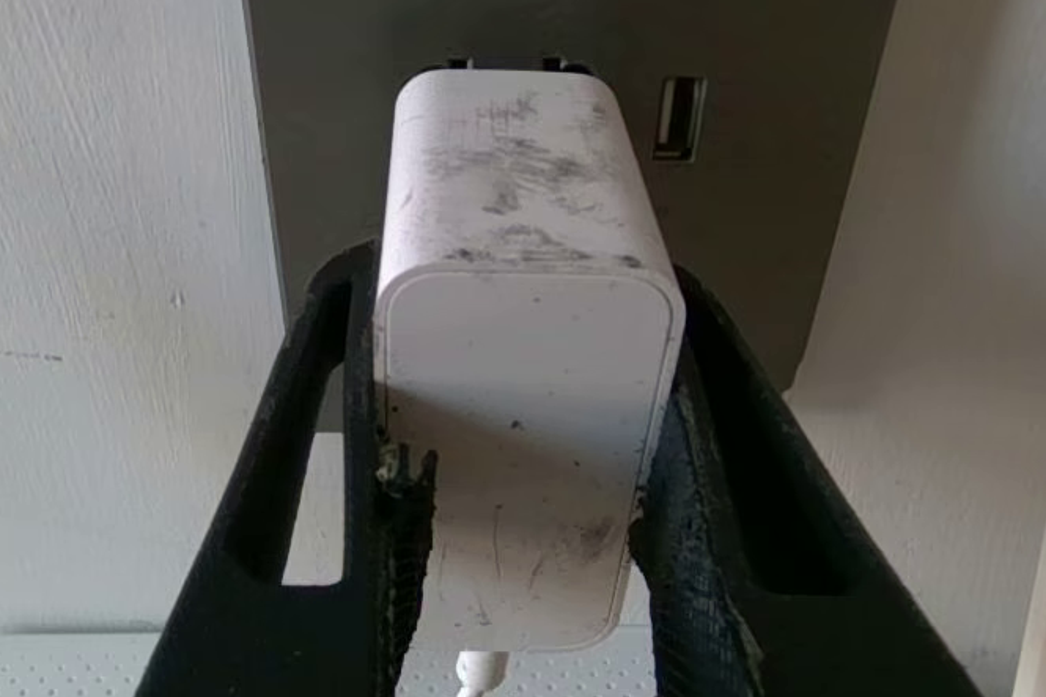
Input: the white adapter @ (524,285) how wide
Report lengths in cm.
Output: 2.9 cm
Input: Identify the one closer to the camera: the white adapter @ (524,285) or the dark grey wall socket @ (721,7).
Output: The white adapter
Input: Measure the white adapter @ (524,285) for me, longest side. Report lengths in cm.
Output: 7.0 cm
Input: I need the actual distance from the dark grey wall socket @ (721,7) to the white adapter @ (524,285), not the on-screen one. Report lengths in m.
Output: 0.066 m
